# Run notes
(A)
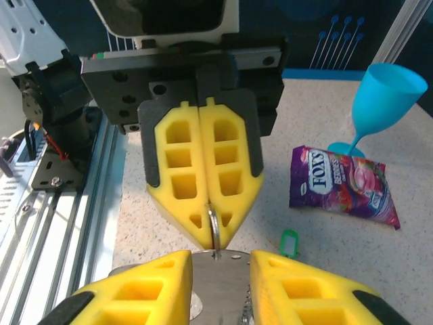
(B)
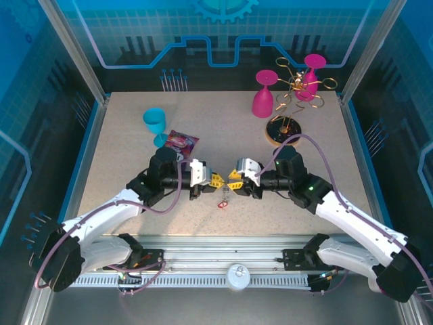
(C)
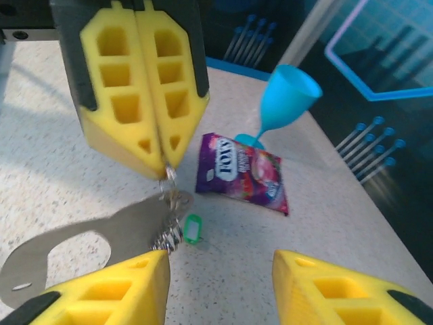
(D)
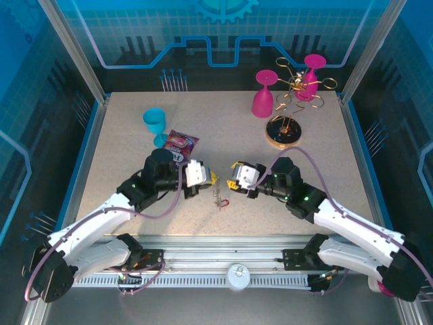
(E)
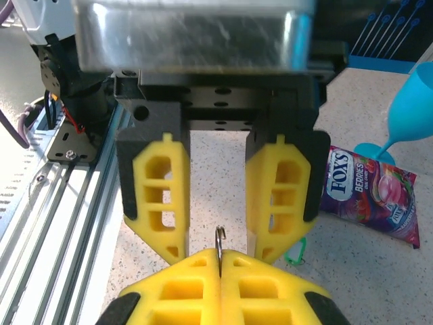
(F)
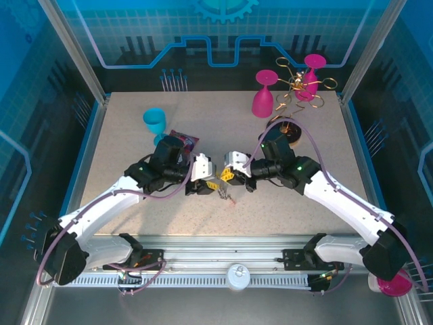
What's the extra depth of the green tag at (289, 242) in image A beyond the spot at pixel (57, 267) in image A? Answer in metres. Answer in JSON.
{"value_m": 0.053}
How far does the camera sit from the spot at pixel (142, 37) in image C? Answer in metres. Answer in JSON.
{"value_m": 0.097}
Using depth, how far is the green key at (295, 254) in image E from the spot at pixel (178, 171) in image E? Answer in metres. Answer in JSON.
{"value_m": 0.289}
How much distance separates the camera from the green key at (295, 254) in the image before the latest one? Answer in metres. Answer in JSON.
{"value_m": 0.346}
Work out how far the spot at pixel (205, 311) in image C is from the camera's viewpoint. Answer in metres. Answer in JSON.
{"value_m": 0.299}
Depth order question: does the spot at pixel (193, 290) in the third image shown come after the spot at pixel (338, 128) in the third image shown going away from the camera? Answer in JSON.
{"value": false}
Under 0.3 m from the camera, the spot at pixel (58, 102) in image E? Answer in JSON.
{"value": false}
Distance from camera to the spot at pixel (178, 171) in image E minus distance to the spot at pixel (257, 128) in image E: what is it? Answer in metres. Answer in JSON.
{"value_m": -0.024}
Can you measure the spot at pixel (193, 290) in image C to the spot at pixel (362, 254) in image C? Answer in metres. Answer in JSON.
{"value_m": 0.337}
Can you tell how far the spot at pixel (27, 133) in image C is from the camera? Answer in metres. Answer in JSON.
{"value_m": 0.348}
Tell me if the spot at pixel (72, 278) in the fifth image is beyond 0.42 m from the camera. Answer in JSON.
{"value": false}
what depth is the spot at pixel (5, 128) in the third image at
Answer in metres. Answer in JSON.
{"value_m": 0.339}
